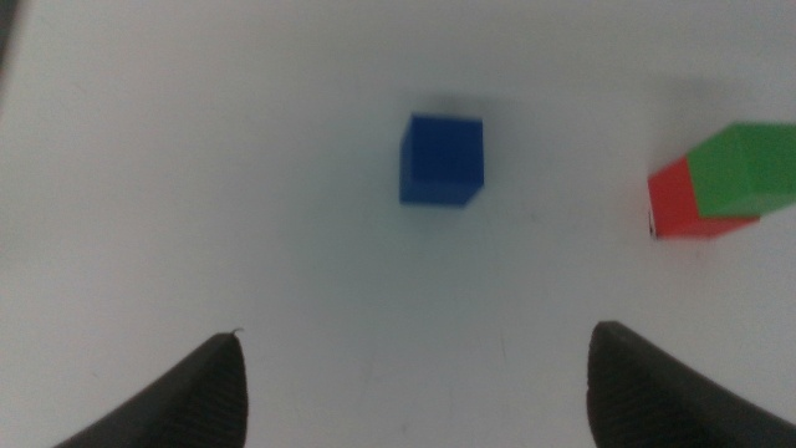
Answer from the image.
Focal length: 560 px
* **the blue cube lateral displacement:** Right by 1.1 in
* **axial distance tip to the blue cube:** 10.8 in
